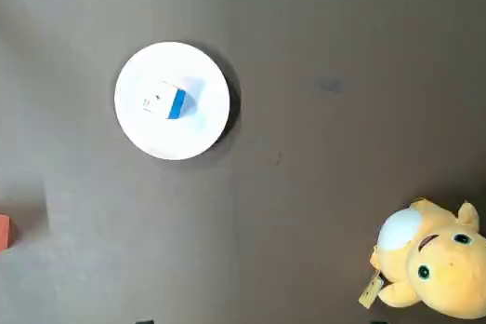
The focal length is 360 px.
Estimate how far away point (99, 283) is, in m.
0.631
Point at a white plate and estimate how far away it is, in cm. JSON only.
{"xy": [177, 64], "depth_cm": 57.3}
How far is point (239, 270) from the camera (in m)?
0.633
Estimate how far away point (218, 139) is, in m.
0.601
